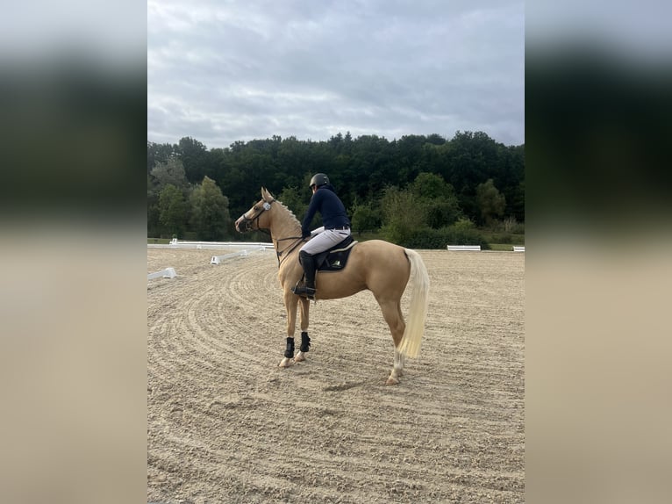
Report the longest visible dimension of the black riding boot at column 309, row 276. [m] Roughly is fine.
I'd say 0.5 m.
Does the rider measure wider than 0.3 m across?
yes
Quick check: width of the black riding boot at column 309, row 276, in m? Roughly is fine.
That'd be about 0.3 m.
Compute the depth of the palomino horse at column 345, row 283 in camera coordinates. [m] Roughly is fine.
Looks like 4.9 m.
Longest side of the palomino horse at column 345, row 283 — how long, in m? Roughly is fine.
It measures roughly 2.3 m.
